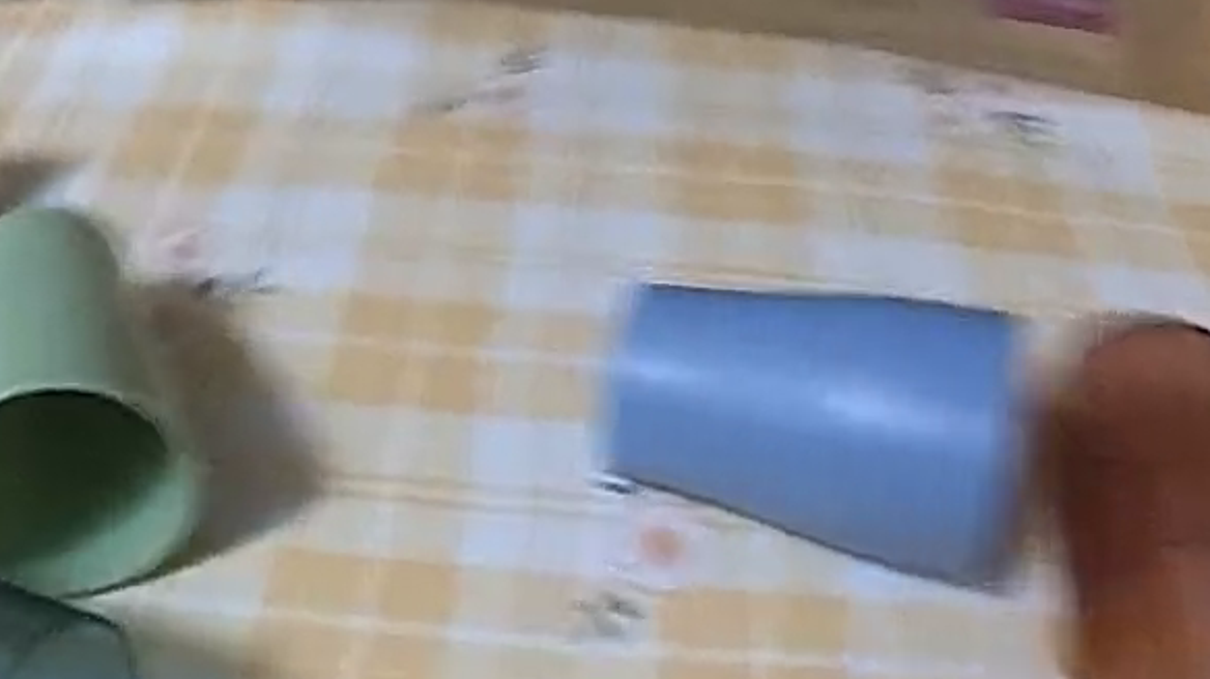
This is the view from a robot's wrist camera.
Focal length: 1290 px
### Turned upside down by a half turn, would the image show the blue cup at pixel <860, 425> in its left half?
(A) yes (B) no
(A)

### If the image were flipped so that left becomes right, which side of the brown cup at pixel <1184, 557> would the blue cup at pixel <860, 425> be on, left or right?
(A) right (B) left
(A)

### If this photo were flipped upside down, would the brown cup at pixel <1184, 557> appear below the blue cup at pixel <860, 425>?
(A) no (B) yes
(A)

### Sweeping sideways from the photo's centre, which direction gets you to the brown cup at pixel <1184, 557> before you hit the edge, right or left?
(A) left (B) right
(B)

